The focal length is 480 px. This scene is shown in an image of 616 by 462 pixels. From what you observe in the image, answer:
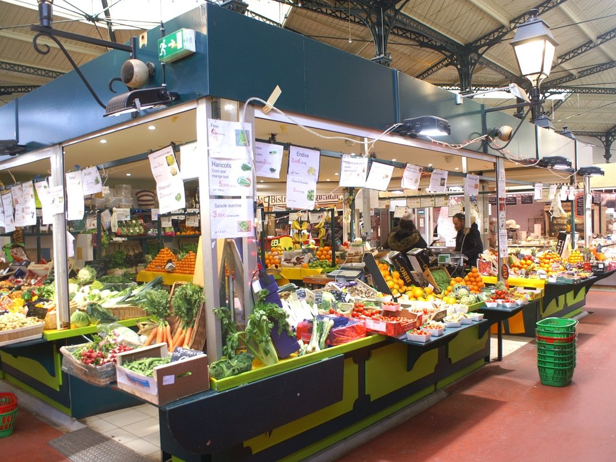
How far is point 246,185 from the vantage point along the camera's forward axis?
326 cm

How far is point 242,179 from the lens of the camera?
3239 mm

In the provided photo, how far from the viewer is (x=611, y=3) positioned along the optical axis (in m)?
12.6

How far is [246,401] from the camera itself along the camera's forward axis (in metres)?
2.93

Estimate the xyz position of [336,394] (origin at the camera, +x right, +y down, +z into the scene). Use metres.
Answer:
(0.20, 1.18, 3.49)

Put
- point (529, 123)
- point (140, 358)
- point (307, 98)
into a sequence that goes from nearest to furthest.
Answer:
point (140, 358)
point (307, 98)
point (529, 123)

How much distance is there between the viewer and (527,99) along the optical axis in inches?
269

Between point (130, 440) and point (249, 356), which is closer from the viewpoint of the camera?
point (249, 356)

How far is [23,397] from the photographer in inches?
207

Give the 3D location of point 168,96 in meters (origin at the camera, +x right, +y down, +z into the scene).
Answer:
(-0.92, -0.89, 3.24)

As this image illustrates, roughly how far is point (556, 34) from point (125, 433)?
50.8 feet

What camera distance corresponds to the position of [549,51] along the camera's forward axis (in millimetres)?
5192

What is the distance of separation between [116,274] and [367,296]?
4.16 m

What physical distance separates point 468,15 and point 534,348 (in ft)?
31.5

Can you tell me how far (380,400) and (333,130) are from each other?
2.44 m

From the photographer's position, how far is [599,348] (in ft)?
22.2

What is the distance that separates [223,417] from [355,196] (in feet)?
18.6

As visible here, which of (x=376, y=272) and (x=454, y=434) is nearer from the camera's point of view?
(x=454, y=434)

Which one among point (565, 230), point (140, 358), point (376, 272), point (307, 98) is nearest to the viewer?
point (140, 358)

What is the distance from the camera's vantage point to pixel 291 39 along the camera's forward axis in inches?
146

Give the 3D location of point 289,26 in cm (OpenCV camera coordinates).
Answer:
(-49, -550, 1307)

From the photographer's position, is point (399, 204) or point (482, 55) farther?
point (482, 55)

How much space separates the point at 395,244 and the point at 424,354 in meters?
2.29
